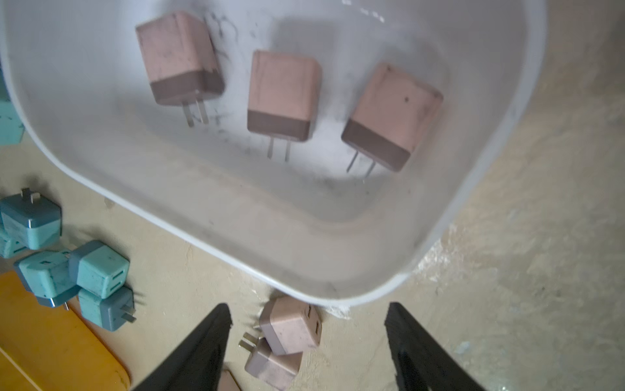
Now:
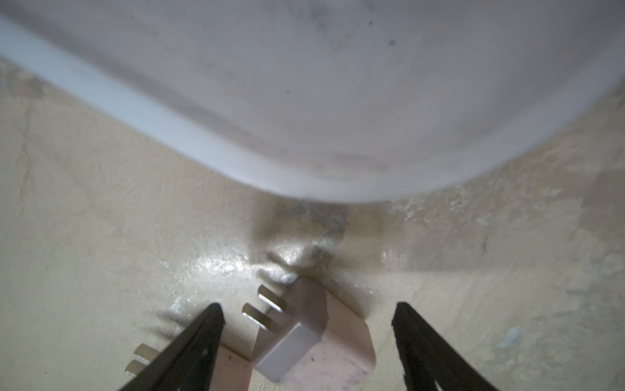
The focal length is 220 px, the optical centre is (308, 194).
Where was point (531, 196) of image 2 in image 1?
[462, 266]
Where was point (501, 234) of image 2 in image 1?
[446, 286]
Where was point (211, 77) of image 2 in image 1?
[276, 206]
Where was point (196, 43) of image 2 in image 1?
[269, 193]
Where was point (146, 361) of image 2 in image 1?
[247, 340]
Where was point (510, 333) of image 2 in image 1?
[462, 344]
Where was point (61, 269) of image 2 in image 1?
[203, 291]
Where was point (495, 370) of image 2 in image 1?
hidden
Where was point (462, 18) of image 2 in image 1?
[405, 178]
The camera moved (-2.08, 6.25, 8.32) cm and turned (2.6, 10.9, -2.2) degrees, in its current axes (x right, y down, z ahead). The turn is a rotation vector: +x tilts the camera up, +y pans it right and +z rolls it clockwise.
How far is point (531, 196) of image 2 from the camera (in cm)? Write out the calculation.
In image 1: (462, 266)
Lens distortion: small
With the camera's turn undone = (462, 266) rotated by (-2.6, -10.9, 2.2) degrees = (405, 274)
Parallax in x = 405 - 531 = -126 px
Pixels from centre = 405 - 308 = 97 px
Depth = (focal length * move right - pixels from centre * move ahead) / parallax = (220 * (-2.08) - 97 * 8.32) / (-126) = (-457.6 - 807.04) / (-126) = -1264.64 / (-126) = 10.0 cm
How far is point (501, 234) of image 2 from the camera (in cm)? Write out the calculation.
In image 1: (446, 286)
Lens distortion: small
With the camera's turn undone = (446, 286) rotated by (-2.6, -10.9, 2.2) degrees = (392, 293)
Parallax in x = 392 - 501 = -109 px
Pixels from centre = 392 - 308 = 84 px
Depth = (focal length * move right - pixels from centre * move ahead) / parallax = (220 * (-2.08) - 84 * 8.32) / (-109) = (-457.6 - 698.88) / (-109) = -1156.48 / (-109) = 10.6 cm
